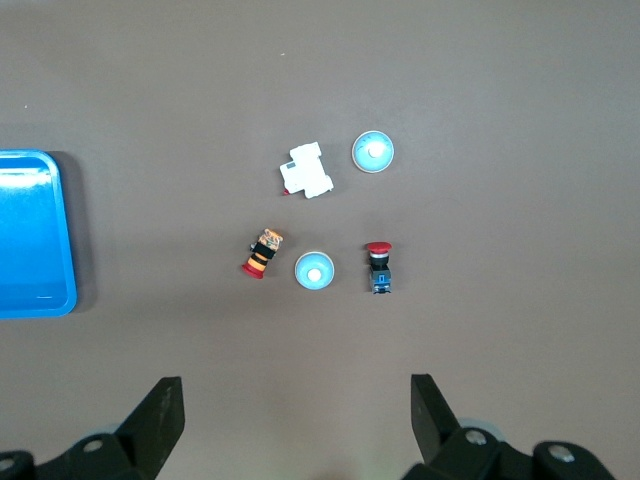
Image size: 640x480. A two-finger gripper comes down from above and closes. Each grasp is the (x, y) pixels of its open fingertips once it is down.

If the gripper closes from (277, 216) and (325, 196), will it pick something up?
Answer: No

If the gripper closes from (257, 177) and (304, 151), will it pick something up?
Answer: No

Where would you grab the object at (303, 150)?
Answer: [[279, 182], [328, 164]]

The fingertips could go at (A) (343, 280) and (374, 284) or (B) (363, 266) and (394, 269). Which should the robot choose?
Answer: B

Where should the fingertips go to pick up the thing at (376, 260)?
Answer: [[363, 267], [393, 264]]

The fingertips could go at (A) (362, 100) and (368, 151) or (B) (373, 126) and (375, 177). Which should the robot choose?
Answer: B

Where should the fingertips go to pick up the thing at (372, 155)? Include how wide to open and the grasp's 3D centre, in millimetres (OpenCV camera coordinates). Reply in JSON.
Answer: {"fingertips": [[361, 128], [381, 176]], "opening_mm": 80, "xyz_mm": [77, -138, 599]}

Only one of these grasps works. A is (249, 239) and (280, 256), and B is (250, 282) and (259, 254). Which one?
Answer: A

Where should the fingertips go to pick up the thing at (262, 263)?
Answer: [[247, 242], [278, 259]]

